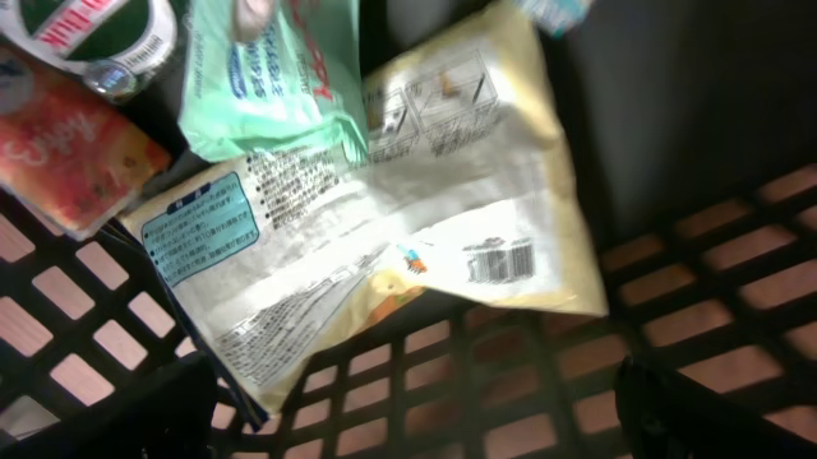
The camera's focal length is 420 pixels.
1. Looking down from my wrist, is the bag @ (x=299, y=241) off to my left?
yes
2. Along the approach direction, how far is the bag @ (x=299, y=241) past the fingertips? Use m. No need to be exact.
The bag @ (x=299, y=241): 0.08m.
